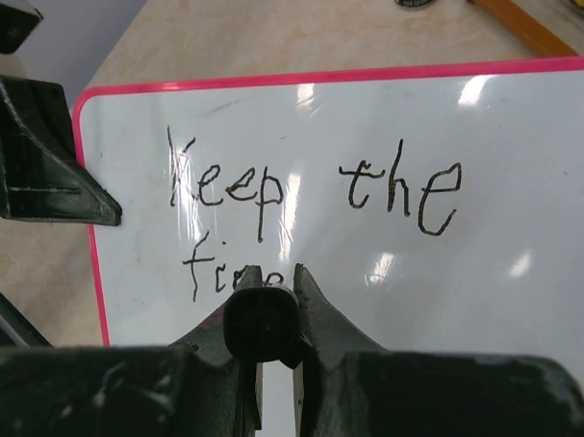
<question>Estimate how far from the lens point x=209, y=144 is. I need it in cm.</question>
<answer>I'd say 23.4 centimetres.</answer>
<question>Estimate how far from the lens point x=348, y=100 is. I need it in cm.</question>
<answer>I'd say 19.9 centimetres.</answer>
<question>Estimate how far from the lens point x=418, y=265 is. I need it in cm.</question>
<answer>I'd say 20.2 centimetres.</answer>
